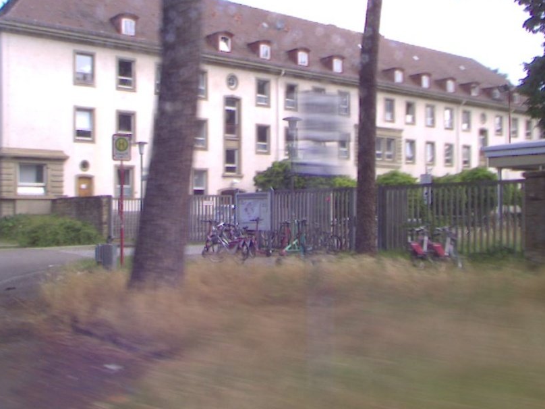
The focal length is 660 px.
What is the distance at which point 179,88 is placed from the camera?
9.67 m

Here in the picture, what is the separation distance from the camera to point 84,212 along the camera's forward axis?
37231mm

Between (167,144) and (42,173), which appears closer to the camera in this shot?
(167,144)

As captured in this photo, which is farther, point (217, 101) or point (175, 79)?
point (217, 101)

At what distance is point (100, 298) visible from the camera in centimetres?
892

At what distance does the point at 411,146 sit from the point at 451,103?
7.18 m

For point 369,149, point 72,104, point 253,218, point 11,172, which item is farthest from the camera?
point 72,104

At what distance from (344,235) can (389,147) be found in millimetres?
41751

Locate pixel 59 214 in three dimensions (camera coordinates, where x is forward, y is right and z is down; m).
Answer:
(35.80, -11.83, 0.53)

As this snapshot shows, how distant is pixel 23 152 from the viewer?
3881 cm

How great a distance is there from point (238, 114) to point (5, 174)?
1826cm

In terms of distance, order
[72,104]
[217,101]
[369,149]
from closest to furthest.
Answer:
[369,149] → [72,104] → [217,101]

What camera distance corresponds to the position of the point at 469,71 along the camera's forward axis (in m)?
78.1

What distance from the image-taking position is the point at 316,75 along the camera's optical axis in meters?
54.4

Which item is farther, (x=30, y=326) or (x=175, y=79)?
(x=175, y=79)

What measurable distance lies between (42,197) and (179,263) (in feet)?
107

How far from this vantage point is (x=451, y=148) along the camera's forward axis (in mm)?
67154

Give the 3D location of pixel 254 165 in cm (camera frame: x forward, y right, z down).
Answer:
(5075, -144, -289)

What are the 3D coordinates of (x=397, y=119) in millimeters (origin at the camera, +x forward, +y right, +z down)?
(61639, 11294, -7511)

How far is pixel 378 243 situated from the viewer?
2080 cm

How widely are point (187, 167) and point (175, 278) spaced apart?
158cm

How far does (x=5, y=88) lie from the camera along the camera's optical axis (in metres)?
38.5

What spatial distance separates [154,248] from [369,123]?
32.9 feet
